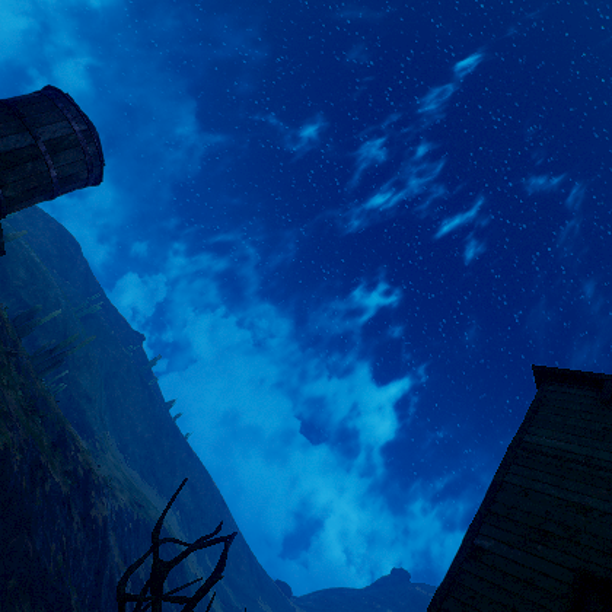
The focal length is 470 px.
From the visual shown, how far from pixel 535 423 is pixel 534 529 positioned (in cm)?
228

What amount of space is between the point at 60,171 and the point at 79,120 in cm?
134

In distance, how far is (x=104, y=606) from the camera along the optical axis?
27.7 metres

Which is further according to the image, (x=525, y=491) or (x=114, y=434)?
(x=114, y=434)

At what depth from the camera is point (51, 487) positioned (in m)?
24.0

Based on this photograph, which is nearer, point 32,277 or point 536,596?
point 536,596

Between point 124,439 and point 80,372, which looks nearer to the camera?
point 80,372

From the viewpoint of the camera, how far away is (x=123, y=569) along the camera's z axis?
3187 centimetres

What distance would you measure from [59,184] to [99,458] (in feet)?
154

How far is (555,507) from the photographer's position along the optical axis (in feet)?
24.0

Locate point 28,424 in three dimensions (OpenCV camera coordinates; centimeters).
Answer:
(-1351, 567, 2438)

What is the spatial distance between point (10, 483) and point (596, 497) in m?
21.4

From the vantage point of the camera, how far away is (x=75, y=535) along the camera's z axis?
2531 centimetres

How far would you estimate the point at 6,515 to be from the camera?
19.9 m

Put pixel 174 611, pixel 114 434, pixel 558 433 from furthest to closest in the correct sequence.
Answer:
pixel 114 434 > pixel 174 611 > pixel 558 433

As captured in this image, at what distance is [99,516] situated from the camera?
96.5ft

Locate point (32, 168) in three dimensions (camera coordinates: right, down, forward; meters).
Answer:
(-6.27, -3.26, 11.08)

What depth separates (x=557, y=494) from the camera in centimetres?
747

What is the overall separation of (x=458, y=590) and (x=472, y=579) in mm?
273

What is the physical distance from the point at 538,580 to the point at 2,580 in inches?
783

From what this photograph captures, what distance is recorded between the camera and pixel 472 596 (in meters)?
6.71

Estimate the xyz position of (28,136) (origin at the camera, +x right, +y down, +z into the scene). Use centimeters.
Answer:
(-629, -395, 1090)

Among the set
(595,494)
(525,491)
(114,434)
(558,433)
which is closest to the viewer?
(595,494)
